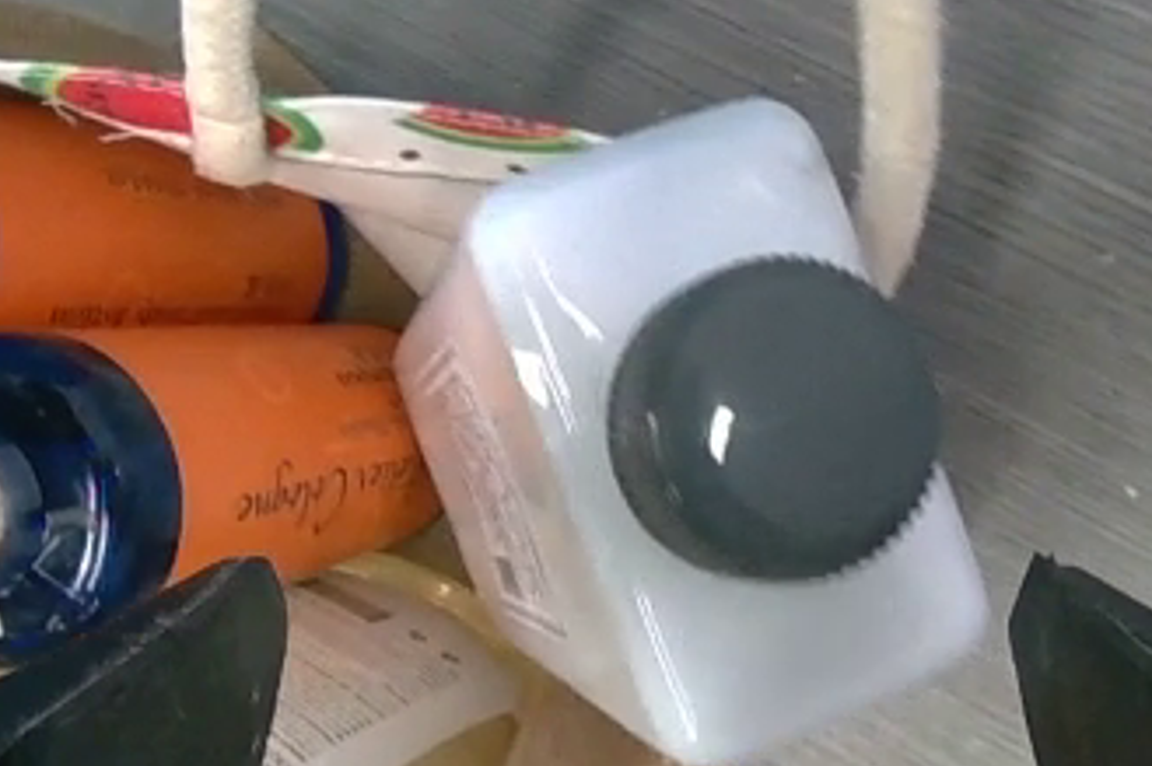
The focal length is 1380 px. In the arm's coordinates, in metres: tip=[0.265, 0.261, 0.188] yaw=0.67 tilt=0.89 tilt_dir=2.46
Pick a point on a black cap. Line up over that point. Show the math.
Black cap: at (772, 424)
Where the gripper would land: (662, 580)
Offset right in the image ≈ 0.015 m
Offset up in the image ≈ 0.017 m
Image right, in the arm's axes = (cos(yaw), sin(yaw)) = (cos(0.67), sin(0.67)) = (0.784, 0.621)
Image up, in the arm's axes = (-sin(yaw), cos(yaw)) = (-0.621, 0.784)
Move = offset right × image right + offset up × image up = 0.015 × (0.784, 0.621) + 0.017 × (-0.621, 0.784) = (0.001, 0.023) m
Goal = tip + move = (0.265, 0.261) + (0.001, 0.023) = (0.266, 0.284) m
Distance to move = √(0.001² + 0.023²) = 0.023 m
Already lined up (within 0.02 m)? 0.023 ≥ 0.02, so no
